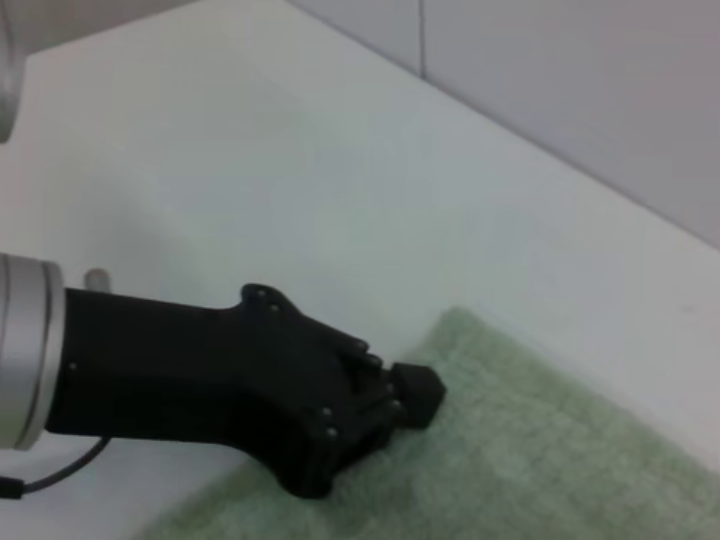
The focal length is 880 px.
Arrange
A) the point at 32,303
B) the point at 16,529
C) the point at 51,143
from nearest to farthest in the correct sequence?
the point at 32,303
the point at 16,529
the point at 51,143

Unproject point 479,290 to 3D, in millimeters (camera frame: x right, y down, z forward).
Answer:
(54, 9, 397)

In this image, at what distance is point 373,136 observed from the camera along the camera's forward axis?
0.501 m

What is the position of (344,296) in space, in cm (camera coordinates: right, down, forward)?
(-0.7, 1.2, 40.0)

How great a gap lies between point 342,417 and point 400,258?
0.142m

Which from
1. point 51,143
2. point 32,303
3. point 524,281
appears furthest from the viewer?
point 51,143

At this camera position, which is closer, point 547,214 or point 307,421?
point 307,421

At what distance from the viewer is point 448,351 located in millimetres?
358

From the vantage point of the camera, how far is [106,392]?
0.259 m

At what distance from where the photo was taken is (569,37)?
0.430 metres

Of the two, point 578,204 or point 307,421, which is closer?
point 307,421

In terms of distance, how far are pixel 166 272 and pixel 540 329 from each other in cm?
17.7

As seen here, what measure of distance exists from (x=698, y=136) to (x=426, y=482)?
19.9 centimetres

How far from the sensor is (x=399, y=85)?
0.543m

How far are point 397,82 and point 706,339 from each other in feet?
0.851

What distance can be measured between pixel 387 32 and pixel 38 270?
352 mm

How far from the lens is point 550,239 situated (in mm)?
421

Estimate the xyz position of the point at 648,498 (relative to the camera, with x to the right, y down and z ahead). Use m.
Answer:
(0.097, 0.077, 0.301)

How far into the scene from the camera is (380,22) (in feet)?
1.843

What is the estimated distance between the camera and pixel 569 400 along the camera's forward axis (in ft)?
1.085

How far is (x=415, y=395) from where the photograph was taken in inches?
12.55

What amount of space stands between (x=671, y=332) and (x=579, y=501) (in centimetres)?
10.1

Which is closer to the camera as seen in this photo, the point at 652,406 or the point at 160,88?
the point at 652,406
